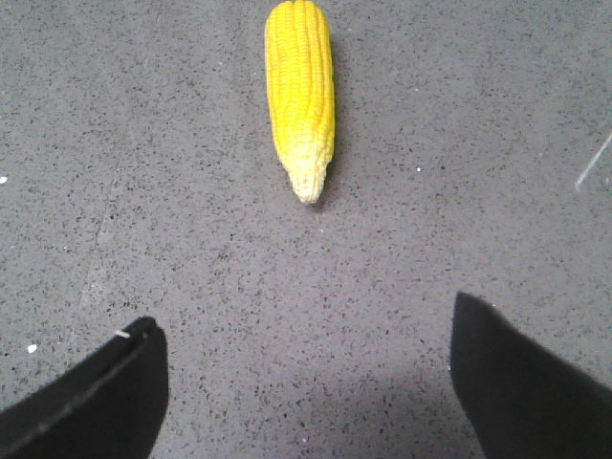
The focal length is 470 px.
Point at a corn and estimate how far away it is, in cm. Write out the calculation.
Position in the image: (298, 48)
Opposite edges: (268, 103), (332, 100)
Size in the image = √((332 − 268)² + (103 − 100)²) = 64 px
Actual size ≈ 4.5 cm
Distance from the camera = focal length × actual size / size in the image = 470 × 4.5 / 64 = 33.0 cm
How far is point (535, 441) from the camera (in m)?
0.08
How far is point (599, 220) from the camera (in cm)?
31.7
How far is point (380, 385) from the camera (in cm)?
26.2
